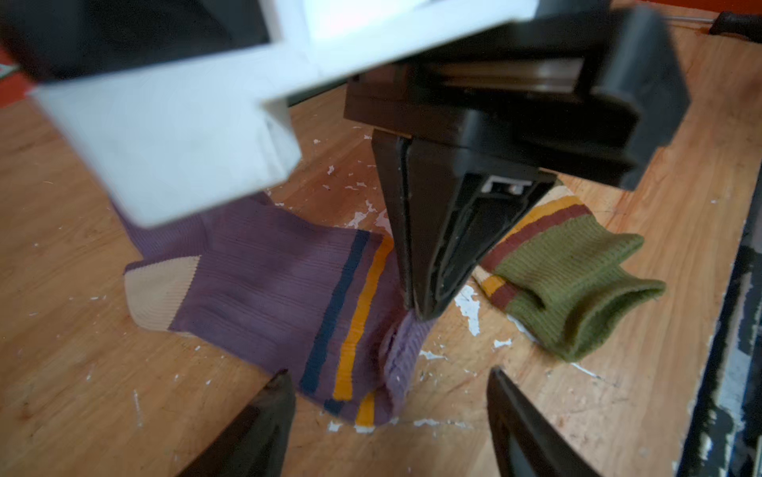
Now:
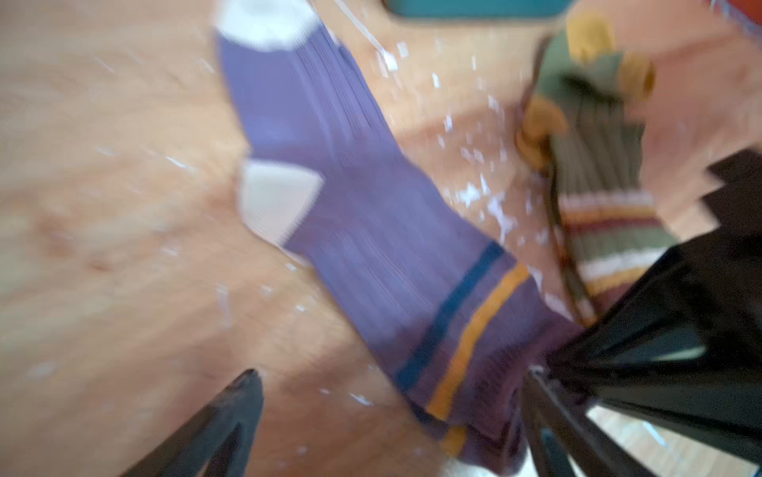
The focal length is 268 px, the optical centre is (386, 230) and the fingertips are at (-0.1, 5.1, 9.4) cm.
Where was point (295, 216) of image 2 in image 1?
[182, 298]
